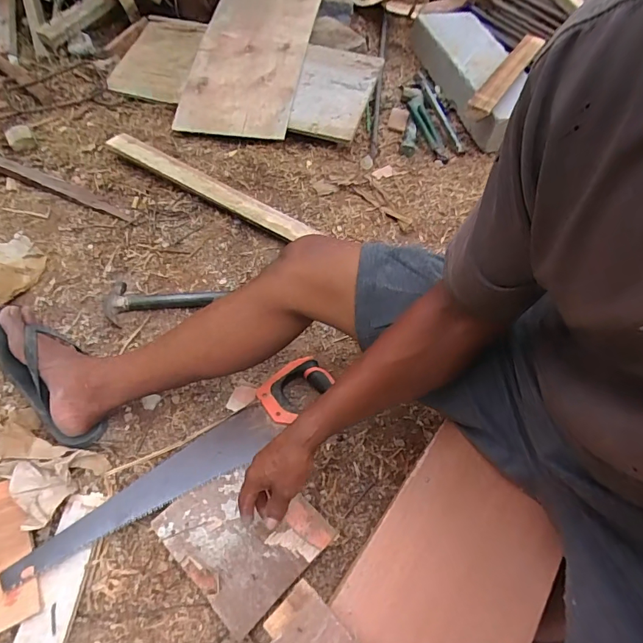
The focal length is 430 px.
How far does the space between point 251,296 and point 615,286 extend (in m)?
0.431

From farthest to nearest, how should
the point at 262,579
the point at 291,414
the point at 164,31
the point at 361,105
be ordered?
the point at 164,31 > the point at 361,105 > the point at 291,414 > the point at 262,579

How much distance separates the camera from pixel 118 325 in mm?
804

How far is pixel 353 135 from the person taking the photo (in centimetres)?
117.0

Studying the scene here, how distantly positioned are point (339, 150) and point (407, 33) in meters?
0.696

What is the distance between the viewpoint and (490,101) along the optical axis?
3.615 ft

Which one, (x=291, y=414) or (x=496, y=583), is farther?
(x=291, y=414)

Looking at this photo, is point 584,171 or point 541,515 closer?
point 584,171

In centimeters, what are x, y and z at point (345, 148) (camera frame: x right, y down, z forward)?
(6.5, -47.5, 116.8)

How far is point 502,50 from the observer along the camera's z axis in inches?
51.77

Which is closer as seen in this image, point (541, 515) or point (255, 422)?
point (541, 515)

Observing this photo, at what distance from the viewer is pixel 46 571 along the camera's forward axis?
1.855 feet

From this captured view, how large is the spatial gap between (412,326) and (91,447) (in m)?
0.537

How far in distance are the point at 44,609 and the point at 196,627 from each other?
19.4 cm

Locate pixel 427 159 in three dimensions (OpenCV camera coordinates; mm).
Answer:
(291, -444, 1172)

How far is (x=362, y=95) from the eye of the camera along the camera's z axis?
1177 mm

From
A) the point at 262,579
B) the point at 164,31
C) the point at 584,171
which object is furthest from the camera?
the point at 164,31

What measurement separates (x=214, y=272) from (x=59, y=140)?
77.2 cm

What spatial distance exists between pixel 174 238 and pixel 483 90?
875mm

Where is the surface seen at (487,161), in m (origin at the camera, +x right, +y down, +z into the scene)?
(0.454, -0.439, 1.169)

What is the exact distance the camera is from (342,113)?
1156 millimetres

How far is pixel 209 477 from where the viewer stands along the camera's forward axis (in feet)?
2.115

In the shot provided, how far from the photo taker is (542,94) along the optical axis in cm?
25.8
